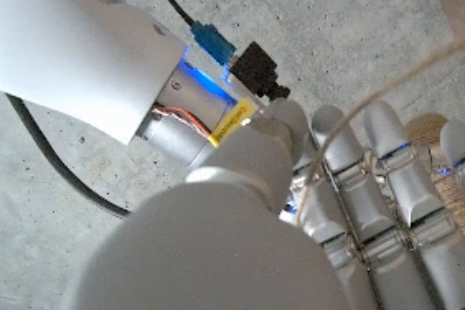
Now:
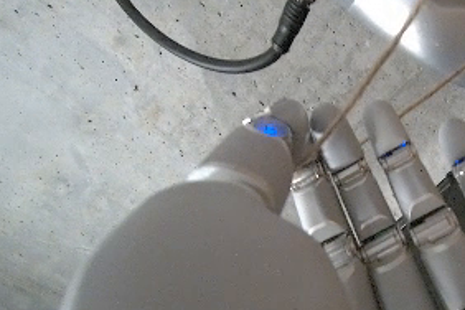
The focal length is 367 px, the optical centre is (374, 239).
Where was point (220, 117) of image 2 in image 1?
[170, 172]
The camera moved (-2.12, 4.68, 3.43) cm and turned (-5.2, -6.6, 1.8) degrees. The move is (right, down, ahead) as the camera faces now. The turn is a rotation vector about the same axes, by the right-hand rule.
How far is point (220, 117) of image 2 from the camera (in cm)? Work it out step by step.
Match in image 1: (170, 172)
Lens distortion: small, but non-square pixels can throw off triangulation
Estimated depth ≈ 80.2 cm
